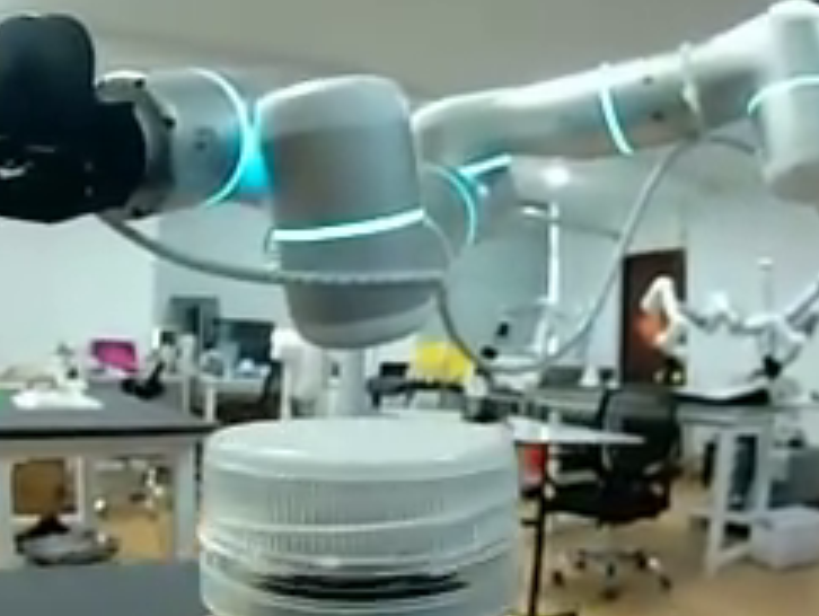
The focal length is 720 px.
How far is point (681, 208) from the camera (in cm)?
490.8
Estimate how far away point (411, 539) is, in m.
0.085
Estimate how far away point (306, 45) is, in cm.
270.1
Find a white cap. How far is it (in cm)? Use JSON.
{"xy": [357, 533], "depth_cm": 8.5}
